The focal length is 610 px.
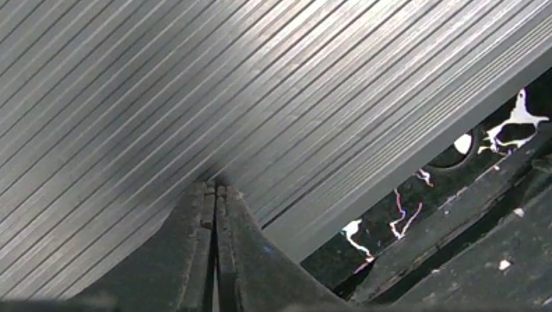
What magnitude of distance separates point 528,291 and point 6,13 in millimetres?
281

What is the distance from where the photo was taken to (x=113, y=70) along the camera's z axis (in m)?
0.19

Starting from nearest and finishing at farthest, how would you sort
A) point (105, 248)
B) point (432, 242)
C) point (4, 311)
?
point (4, 311)
point (105, 248)
point (432, 242)

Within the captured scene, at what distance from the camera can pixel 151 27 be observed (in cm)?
18.5

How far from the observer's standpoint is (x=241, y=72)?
7.64 inches

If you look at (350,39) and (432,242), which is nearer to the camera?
(350,39)

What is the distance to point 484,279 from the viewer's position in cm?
31.6

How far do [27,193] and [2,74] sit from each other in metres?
0.04

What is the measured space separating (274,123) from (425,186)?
0.342 ft

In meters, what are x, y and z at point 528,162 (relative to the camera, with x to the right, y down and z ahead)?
(0.116, 0.003, 0.290)

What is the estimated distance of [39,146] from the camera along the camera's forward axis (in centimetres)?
19.6

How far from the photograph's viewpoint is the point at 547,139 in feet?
0.93

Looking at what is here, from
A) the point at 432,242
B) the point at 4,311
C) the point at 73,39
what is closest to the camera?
the point at 4,311

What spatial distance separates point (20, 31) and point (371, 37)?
110 mm

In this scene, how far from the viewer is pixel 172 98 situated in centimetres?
19.6

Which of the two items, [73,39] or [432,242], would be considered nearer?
[73,39]

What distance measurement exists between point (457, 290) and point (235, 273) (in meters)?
0.25

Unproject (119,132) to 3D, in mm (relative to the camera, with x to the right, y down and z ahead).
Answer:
(-52, -8, 198)

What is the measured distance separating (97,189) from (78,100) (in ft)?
0.11

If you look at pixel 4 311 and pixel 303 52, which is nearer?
pixel 4 311

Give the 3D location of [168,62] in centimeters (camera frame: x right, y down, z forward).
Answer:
(-3.5, -3.0, 19.0)

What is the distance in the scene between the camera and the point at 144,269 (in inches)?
3.55

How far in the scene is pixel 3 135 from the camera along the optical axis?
192mm
